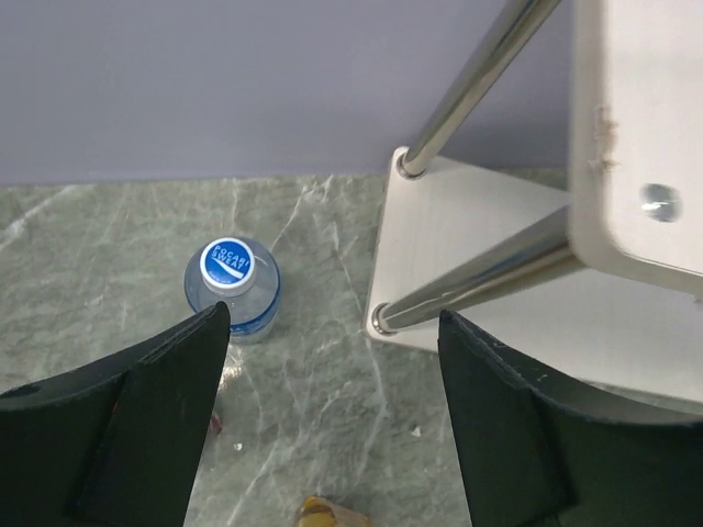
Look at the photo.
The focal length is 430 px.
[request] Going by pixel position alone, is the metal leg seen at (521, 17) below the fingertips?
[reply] no
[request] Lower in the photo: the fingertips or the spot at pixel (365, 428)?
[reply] the spot at pixel (365, 428)
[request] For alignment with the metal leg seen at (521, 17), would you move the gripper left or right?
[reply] right
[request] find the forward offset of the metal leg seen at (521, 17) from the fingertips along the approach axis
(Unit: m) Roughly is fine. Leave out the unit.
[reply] 0.19
